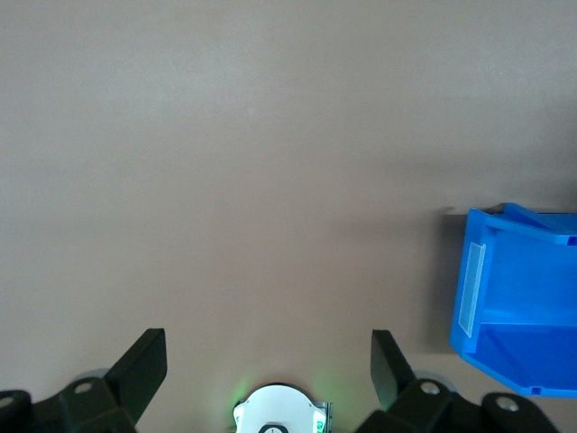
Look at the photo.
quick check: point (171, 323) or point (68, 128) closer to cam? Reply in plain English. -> Between point (171, 323) and point (68, 128), the one that comes first in depth is point (68, 128).
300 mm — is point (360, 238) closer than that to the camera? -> No
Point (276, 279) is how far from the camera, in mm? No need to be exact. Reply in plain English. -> Point (276, 279) lies at roughly 628 mm from the camera.
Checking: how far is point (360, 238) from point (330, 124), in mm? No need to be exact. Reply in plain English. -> A string stretched from point (360, 238) to point (330, 124) would measure 195 mm.
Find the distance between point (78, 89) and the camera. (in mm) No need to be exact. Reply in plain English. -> The z-distance from the camera to point (78, 89) is 561 mm.
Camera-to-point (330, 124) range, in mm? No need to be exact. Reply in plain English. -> From the look of it, point (330, 124) is 543 mm from the camera.
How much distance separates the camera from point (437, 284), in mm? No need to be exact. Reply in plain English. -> Point (437, 284) has a depth from the camera of 604 mm.
